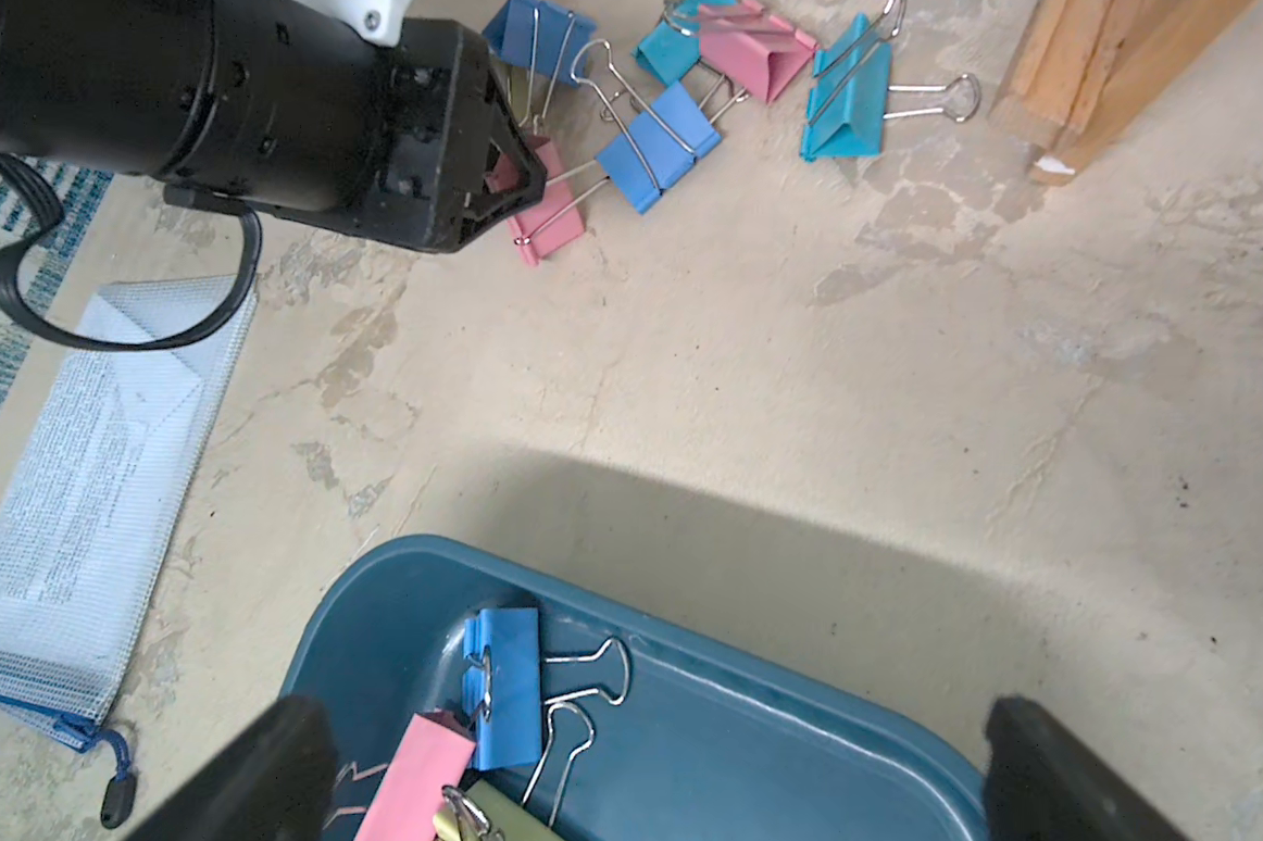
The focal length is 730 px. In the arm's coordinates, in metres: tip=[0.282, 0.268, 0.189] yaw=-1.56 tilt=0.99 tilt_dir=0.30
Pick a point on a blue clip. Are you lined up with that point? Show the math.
Blue clip: at (503, 654)
Where the gripper would land, going straight down: (866, 736)
Gap right in the picture ~ -0.127 m
Gap up in the picture ~ 0.023 m
Picture right, in the arm's axes = (cos(yaw), sin(yaw)) = (cos(-1.56), sin(-1.56)) = (0.011, -1.000)
Picture up, in the arm's axes = (-sin(yaw), cos(yaw)) = (1.000, 0.011)
Move = gap right * picture right + gap up * picture up = -0.127 * (0.011, -1.000) + 0.023 * (1.000, 0.011) = (0.022, 0.127) m
Goal = tip + move = (0.282, 0.268) + (0.022, 0.127) = (0.304, 0.395) m
Distance to move = sqrt(0.022**2 + 0.127**2) = 0.129 m
Lined up (within 0.02 m)? 0.129 >= 0.02, so no
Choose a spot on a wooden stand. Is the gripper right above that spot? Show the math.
Wooden stand: at (1126, 25)
Where the gripper would land, going straight down: (866, 736)
Gap right in the picture ~ 0.114 m
Gap up in the picture ~ 0.194 m
Picture right, in the arm's axes = (cos(yaw), sin(yaw)) = (cos(-1.56), sin(-1.56)) = (0.011, -1.000)
Picture up, in the arm's axes = (-sin(yaw), cos(yaw)) = (1.000, 0.011)
Move = gap right * picture right + gap up * picture up = 0.114 * (0.011, -1.000) + 0.194 * (1.000, 0.011) = (0.195, -0.112) m
Goal = tip + move = (0.282, 0.268) + (0.195, -0.112) = (0.477, 0.156) m
Distance to move = sqrt(0.195**2 + (-0.112)**2) = 0.225 m
Lined up (within 0.02 m)? 0.225 >= 0.02, so no
